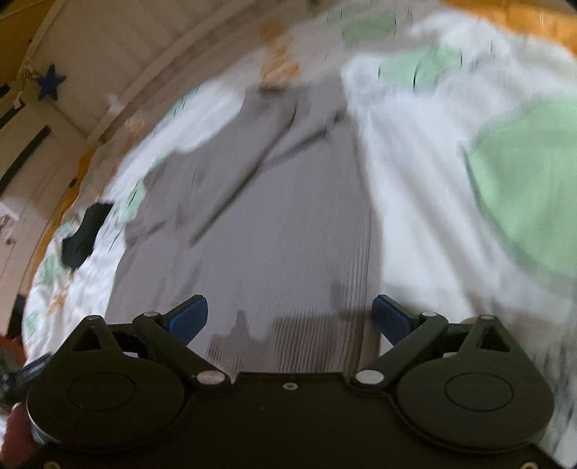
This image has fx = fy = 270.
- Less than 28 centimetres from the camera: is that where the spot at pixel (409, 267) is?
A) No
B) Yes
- B) Yes
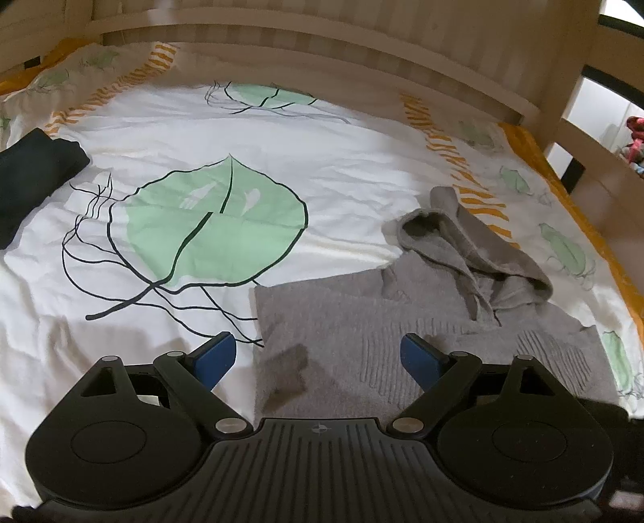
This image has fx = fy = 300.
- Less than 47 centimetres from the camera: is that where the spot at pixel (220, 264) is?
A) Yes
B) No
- A) Yes
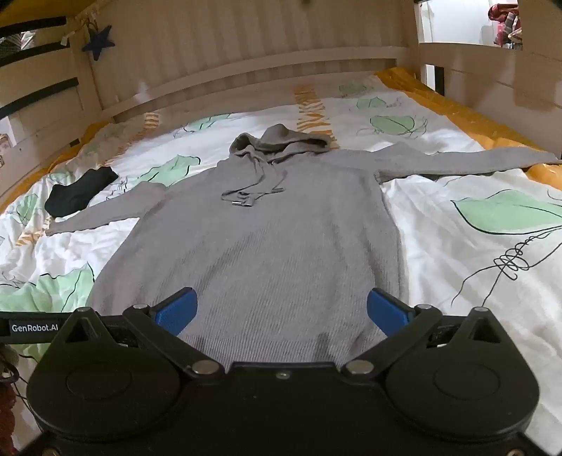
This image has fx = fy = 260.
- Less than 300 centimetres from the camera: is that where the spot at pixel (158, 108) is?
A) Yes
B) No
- A) Yes
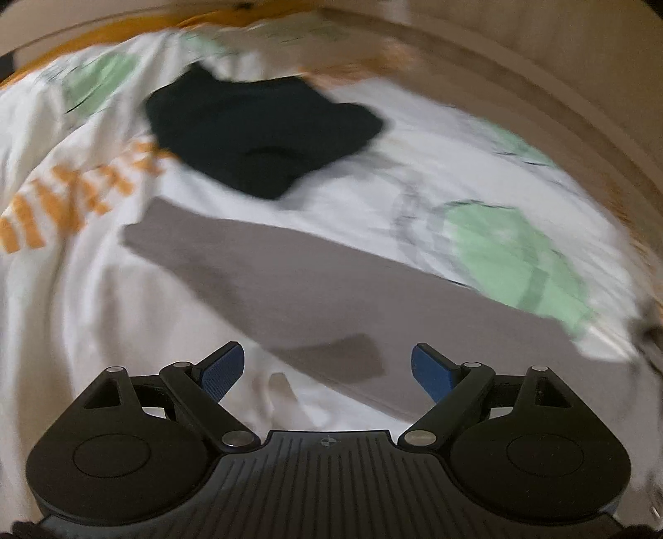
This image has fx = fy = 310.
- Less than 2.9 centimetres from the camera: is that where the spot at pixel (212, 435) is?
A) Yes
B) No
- B) No
